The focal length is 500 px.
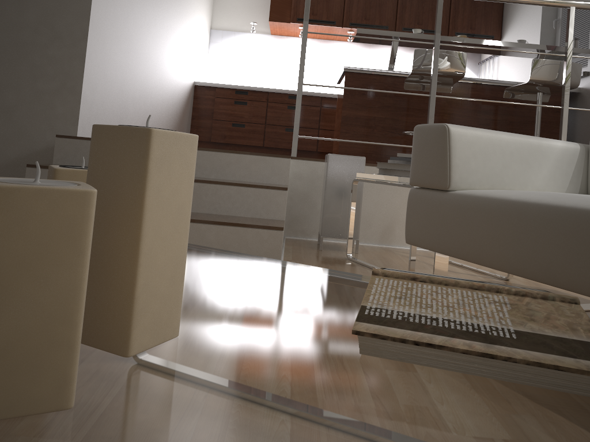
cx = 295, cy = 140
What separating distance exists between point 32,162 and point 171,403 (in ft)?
9.33

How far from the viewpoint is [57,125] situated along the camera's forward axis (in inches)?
111

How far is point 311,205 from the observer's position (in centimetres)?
281

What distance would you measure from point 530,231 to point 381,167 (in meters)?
1.07

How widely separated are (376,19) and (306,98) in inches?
48.2

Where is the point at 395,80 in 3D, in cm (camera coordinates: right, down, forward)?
(82, -49, 413)

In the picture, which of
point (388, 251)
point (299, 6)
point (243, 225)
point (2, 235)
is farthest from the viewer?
point (299, 6)

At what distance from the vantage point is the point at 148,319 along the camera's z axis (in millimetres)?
413

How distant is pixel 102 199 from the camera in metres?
0.42

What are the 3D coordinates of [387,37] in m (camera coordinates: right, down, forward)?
(0.74, -0.82, 4.03)

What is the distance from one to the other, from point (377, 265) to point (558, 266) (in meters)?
1.16

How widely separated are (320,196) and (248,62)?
13.0 ft

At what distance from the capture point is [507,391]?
40cm

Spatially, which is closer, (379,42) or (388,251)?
(388,251)

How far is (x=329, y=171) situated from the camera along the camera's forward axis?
8.21ft

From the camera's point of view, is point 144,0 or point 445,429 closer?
point 445,429

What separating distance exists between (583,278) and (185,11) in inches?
183

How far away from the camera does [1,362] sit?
292 millimetres

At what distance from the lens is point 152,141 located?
1.33ft

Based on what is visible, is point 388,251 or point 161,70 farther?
point 161,70

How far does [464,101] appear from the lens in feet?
13.5

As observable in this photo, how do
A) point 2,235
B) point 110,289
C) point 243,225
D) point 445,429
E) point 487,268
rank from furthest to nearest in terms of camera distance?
point 487,268 > point 243,225 > point 110,289 > point 445,429 > point 2,235

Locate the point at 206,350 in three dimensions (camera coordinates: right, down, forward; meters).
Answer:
(-0.07, 0.18, 0.43)
